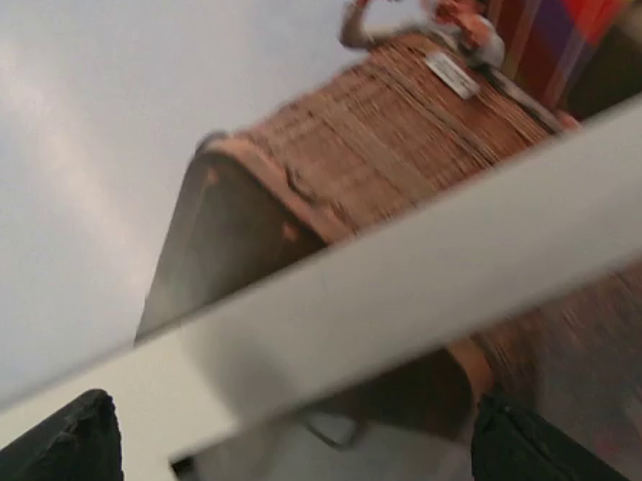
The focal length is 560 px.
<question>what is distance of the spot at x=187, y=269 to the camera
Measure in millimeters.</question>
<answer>118 millimeters</answer>
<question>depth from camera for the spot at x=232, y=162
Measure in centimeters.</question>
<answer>11.2 centimeters</answer>
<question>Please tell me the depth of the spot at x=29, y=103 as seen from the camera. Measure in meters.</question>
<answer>0.117 meters</answer>
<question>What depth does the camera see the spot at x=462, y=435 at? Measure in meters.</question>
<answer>0.114 meters</answer>
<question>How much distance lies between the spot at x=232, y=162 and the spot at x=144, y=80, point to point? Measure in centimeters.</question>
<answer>2.5 centimeters</answer>
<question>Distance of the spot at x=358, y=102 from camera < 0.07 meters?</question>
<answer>Nope</answer>
